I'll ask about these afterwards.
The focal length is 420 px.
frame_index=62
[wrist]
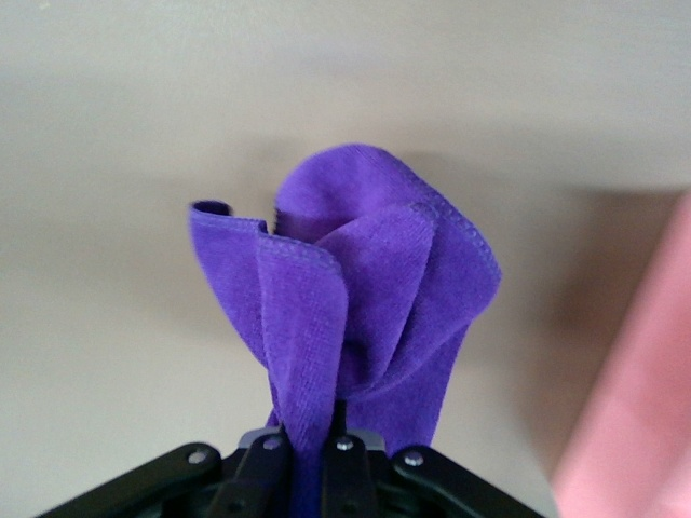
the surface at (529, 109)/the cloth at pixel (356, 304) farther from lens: The surface at (529, 109)
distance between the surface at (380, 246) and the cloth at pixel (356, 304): 21 mm
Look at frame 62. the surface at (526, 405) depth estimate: 343 mm
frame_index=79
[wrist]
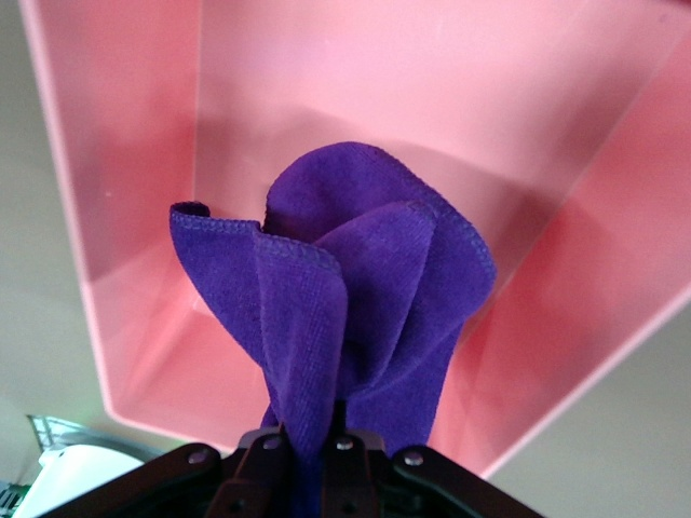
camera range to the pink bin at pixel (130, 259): 227 mm
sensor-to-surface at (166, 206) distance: 244 mm
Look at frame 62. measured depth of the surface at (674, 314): 266 mm
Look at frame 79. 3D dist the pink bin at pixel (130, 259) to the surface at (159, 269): 40 mm
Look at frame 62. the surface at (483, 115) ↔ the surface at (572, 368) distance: 210 mm
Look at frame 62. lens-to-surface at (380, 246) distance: 133 mm
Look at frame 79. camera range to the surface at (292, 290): 132 mm
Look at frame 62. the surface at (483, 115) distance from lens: 250 mm
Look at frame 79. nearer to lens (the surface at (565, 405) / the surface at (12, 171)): The surface at (565, 405)
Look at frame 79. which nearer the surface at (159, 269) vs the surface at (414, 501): The surface at (414, 501)
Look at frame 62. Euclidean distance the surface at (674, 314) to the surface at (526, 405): 131 mm
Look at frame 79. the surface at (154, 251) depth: 250 mm
